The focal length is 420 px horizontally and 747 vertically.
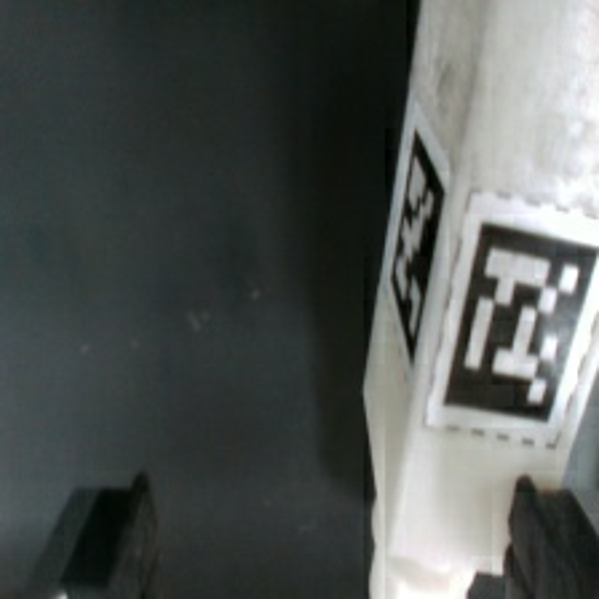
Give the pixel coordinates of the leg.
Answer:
(496, 268)

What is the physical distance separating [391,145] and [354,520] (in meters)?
0.063

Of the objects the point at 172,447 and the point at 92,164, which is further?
the point at 172,447

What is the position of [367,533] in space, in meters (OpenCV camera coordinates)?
(0.019, 0.039, 0.123)

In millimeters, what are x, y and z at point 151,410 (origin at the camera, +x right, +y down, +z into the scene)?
(-39, 17, 109)

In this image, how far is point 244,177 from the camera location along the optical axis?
92 millimetres

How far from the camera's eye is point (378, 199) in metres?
0.095

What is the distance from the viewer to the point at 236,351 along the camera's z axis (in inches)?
4.13

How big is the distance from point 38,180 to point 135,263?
2.2 centimetres

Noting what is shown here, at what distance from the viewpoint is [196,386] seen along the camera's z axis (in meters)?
0.107

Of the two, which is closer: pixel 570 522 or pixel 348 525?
pixel 570 522

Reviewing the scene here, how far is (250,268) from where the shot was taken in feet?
0.324

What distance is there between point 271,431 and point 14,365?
64 mm

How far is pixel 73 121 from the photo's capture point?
8.8 cm

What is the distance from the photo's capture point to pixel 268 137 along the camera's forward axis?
0.090 m

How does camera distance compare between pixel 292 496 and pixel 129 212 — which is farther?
pixel 292 496

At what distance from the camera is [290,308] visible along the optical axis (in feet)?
0.334
